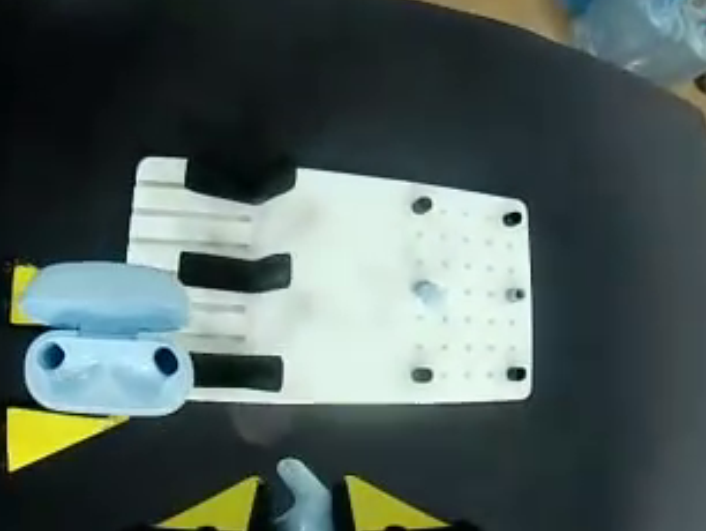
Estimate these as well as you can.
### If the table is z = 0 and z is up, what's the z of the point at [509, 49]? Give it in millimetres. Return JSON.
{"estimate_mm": 0}

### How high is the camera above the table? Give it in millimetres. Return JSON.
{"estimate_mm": 315}

